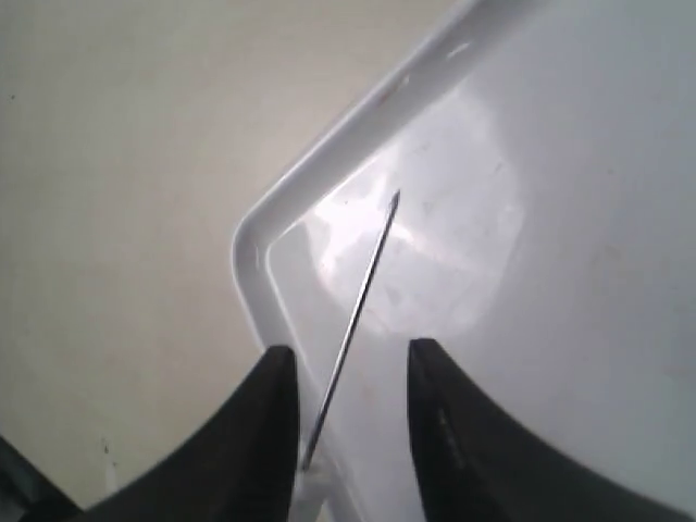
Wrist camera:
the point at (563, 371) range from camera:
17 centimeters
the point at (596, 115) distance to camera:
16 centimeters
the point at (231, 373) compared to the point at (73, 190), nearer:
the point at (231, 373)
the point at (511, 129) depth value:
18 centimeters
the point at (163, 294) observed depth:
34 centimeters
